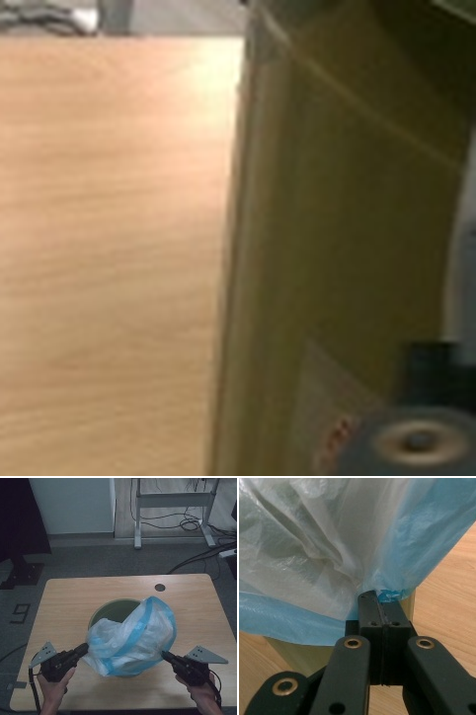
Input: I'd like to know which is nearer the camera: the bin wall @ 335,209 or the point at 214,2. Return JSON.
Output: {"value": "bin wall @ 335,209"}
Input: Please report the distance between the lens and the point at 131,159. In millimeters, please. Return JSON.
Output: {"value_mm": 492}
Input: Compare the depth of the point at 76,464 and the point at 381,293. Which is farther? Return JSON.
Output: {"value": "point at 76,464"}
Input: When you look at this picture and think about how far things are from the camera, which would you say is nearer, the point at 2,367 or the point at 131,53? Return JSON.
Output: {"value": "point at 2,367"}
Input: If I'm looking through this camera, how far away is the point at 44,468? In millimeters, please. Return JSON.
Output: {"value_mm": 310}
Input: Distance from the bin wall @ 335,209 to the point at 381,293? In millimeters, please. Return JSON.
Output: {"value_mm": 14}
